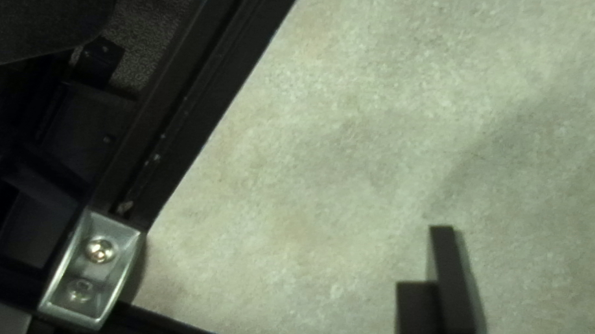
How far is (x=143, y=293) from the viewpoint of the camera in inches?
9.35

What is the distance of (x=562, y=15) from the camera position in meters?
0.197

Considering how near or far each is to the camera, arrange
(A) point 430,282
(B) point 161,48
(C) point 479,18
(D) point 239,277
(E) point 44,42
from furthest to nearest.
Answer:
(B) point 161,48 > (E) point 44,42 > (D) point 239,277 > (C) point 479,18 > (A) point 430,282

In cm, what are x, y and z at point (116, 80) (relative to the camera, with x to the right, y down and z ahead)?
(-27.0, -12.9, 110.2)

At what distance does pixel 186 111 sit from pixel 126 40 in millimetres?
902

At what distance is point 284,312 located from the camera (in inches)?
9.74

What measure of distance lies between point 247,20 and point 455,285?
0.338 feet

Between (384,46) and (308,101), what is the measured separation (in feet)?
0.088

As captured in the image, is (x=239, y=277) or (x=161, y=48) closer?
(x=239, y=277)

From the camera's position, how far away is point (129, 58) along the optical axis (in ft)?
3.553

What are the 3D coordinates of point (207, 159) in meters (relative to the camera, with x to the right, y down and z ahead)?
(-0.027, -0.002, 0.213)

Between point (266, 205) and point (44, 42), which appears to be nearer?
point (266, 205)

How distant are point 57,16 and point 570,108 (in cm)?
26.0

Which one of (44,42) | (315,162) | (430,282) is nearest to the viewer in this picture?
(430,282)

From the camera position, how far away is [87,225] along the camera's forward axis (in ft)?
0.717

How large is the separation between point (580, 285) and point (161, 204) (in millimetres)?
157

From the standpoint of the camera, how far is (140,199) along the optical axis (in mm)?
219

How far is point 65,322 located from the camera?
0.710ft

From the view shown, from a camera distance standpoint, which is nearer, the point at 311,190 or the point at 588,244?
the point at 311,190

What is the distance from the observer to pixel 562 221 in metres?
0.235

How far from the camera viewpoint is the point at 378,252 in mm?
236

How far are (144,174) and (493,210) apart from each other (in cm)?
11.5

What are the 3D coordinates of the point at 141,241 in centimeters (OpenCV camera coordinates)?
(-4.9, 2.4, 22.5)
